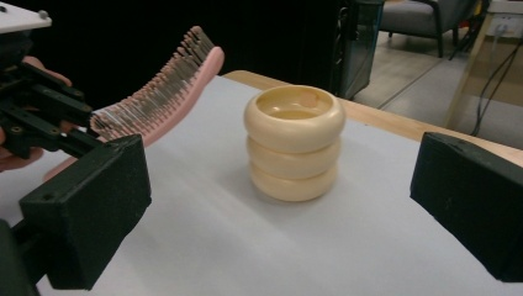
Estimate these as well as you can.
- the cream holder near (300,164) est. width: 96 mm
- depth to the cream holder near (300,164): 256 mm
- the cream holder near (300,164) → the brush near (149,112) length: 140 mm
